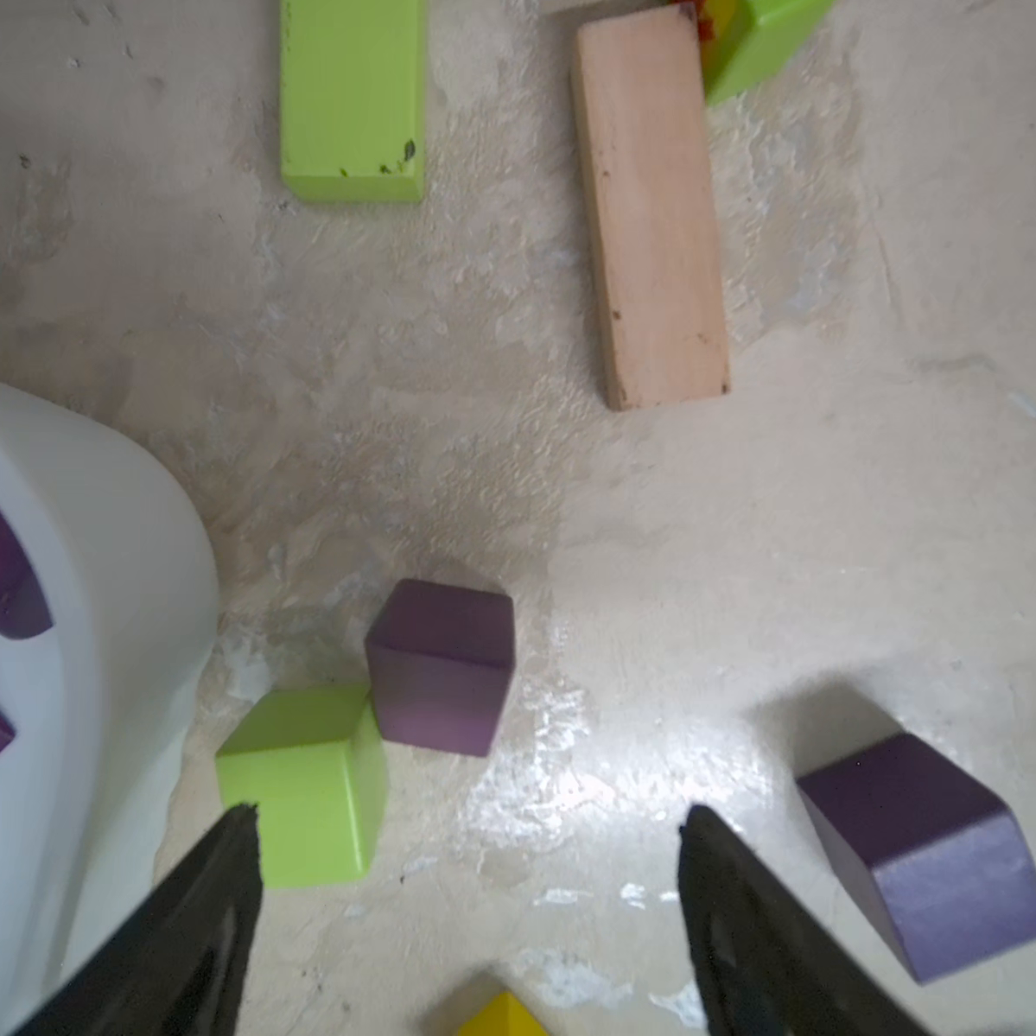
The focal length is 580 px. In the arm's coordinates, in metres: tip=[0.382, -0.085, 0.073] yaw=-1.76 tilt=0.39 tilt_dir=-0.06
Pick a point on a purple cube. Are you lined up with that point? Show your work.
Purple cube: pixel (440, 667)
Spot straight below the gripper: (481, 734)
Offset right in the picture ≈ -0.007 m
Offset up in the picture ≈ 0.020 m
Picture right, in the arm's axes = (cos(yaw), sin(yaw)) = (cos(-1.76), sin(-1.76)) = (-0.188, -0.982)
Picture up, in the arm's axes = (-sin(yaw), cos(yaw)) = (0.982, -0.188)
Move = offset right × picture right + offset up × picture up = -0.007 × (-0.188, -0.982) + 0.020 × (0.982, -0.188) = (0.021, 0.003) m
New position = tip + move = (0.382, -0.085) + (0.021, 0.003) = (0.403, -0.082) m
Distance to move = √(0.021² + 0.003²) = 0.021 m
Lined up (within 0.02 m)? 0.021 ≥ 0.02, so no
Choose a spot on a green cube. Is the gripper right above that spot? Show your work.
Green cube: pixel (303, 779)
Spot straight below the gripper: (481, 734)
Offset right in the picture ≈ -0.038 m
Offset up in the picture ≈ -0.006 m
Picture right, in the arm's axes = (cos(yaw), sin(yaw)) = (cos(-1.76), sin(-1.76)) = (-0.188, -0.982)
Picture up, in the arm's axes = (-sin(yaw), cos(yaw)) = (0.982, -0.188)
Move = offset right × picture right + offset up × picture up = -0.038 × (-0.188, -0.982) + (-0.006) × (0.982, -0.188) = (0.001, 0.038) m
New position = tip + move = (0.382, -0.085) + (0.001, 0.038) = (0.383, -0.047) m
Distance to move = √(0.001² + 0.038²) = 0.038 m
Lined up (within 0.02 m)? 0.038 ≥ 0.02, so no
